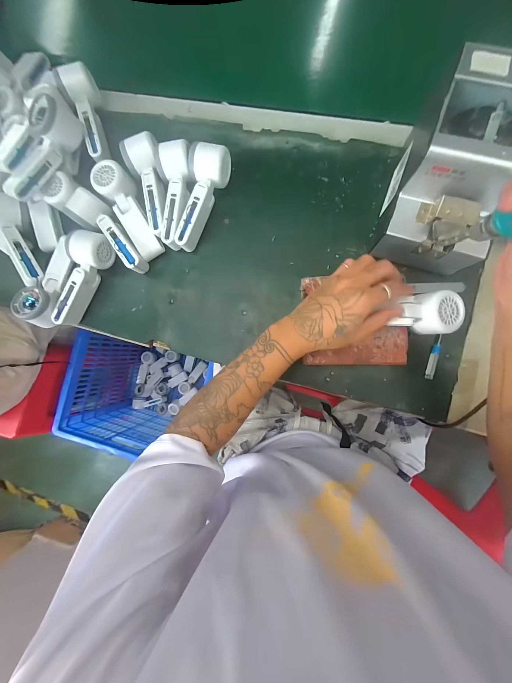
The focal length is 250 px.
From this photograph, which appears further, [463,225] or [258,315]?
[258,315]

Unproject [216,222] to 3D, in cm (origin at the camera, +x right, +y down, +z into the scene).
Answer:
(-7.0, -20.7, 44.2)

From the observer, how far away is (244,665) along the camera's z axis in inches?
6.34

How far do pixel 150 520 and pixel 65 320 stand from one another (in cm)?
35.5

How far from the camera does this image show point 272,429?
0.532m

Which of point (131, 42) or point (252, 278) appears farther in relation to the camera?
point (131, 42)

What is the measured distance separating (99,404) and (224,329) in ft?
2.791

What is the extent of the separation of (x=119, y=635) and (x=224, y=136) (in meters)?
0.613

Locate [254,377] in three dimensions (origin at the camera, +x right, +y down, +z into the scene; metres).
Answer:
(-0.002, 0.045, 0.325)

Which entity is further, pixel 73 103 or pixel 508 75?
pixel 73 103

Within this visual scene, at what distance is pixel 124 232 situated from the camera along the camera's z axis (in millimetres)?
429

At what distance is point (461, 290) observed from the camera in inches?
15.27

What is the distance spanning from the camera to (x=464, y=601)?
209 mm

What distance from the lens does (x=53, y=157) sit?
0.418m

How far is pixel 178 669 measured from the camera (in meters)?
0.156

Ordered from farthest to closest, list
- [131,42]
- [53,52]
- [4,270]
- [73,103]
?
[131,42]
[53,52]
[4,270]
[73,103]

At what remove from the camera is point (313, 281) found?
375 mm

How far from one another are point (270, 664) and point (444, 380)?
0.385m

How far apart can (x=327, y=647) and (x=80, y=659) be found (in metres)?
0.161

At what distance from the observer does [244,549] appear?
0.233 metres

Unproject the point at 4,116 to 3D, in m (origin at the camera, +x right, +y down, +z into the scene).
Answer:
(-0.445, -0.398, 0.449)

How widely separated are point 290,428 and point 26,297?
1.770ft

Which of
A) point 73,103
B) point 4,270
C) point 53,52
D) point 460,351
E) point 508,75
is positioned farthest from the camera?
point 53,52
